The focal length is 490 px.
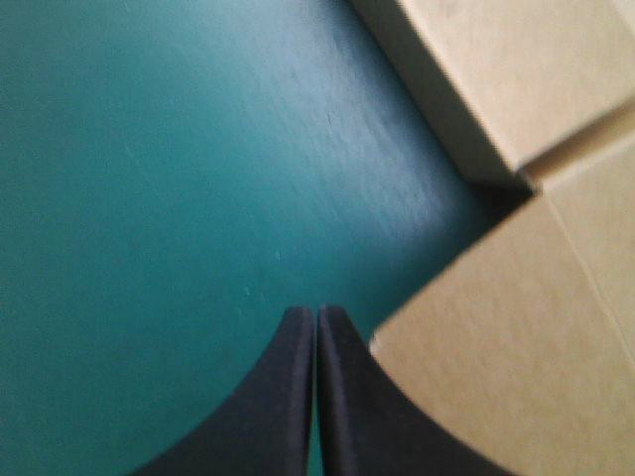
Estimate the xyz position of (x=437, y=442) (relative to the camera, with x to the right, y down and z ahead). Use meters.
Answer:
(0.016, 0.030, 0.066)

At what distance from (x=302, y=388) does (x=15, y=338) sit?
11.11 inches

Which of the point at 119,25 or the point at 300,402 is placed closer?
the point at 300,402

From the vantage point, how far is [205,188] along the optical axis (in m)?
0.291

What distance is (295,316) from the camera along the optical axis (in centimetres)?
10.9

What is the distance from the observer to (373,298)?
0.281 metres

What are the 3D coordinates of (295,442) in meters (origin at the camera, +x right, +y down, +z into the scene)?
(-0.002, 0.030, 0.065)

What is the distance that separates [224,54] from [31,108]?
4.86 inches

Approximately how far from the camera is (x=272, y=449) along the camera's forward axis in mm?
63

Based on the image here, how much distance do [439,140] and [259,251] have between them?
4.79 inches

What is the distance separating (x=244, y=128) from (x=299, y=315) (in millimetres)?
196

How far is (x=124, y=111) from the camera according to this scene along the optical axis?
0.967 feet

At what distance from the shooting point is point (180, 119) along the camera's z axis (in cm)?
29.2

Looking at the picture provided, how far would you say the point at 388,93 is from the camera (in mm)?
281

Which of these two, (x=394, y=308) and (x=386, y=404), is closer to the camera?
(x=386, y=404)

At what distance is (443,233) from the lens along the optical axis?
27.8 centimetres

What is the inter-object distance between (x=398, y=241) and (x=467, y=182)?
0.051 m

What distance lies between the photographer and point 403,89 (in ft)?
0.921

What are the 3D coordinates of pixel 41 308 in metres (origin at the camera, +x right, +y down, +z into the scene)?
(-0.163, 0.057, 0.298)

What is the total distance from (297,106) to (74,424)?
23.0 cm
